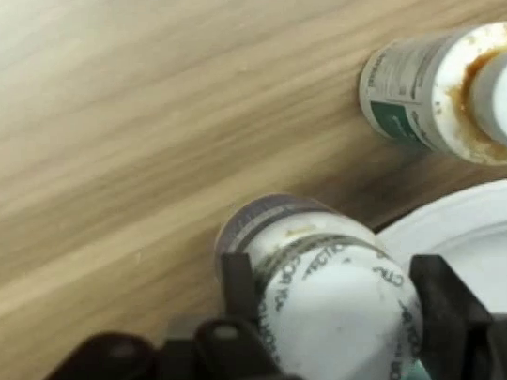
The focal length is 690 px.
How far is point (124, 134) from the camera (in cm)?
27.1
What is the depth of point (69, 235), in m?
0.277
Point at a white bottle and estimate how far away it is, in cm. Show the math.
Pixel: (474, 90)
Opposite edges: (465, 28), (487, 165)
Size in pixels = √((487 − 465)² + (165 − 28)²) = 139 px
Actual size ≈ 4.0 cm
Depth = focal length × actual size / size in pixels = 690 × 4.0 / 139 = 19.9 cm
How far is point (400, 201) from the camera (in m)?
0.282
